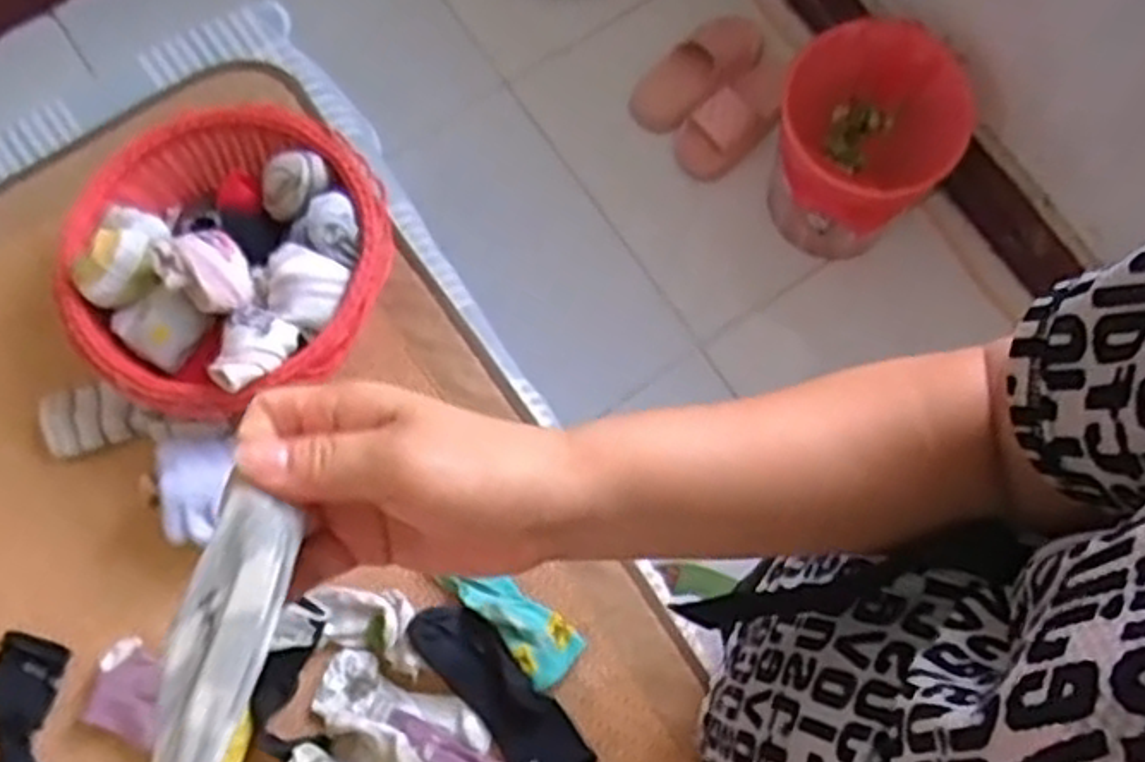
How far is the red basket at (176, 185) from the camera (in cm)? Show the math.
Edge pixels: (56, 260), (394, 260)
True size ≈ 30.5 cm
Apparent size = 394 - 56 = 338 px
Focal length ≈ 1010 px
Distance = focal length · true size / apparent size = 1010 · 30.5 / 338 = 91.1 cm
